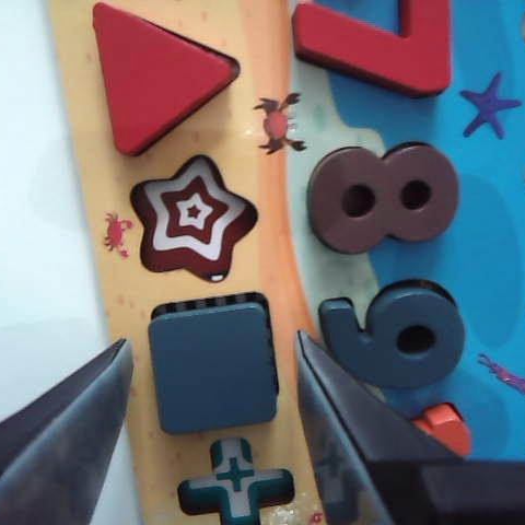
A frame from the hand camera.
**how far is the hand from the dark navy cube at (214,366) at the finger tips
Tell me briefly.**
Around 0.5 centimetres to the dark navy cube at (214,366).

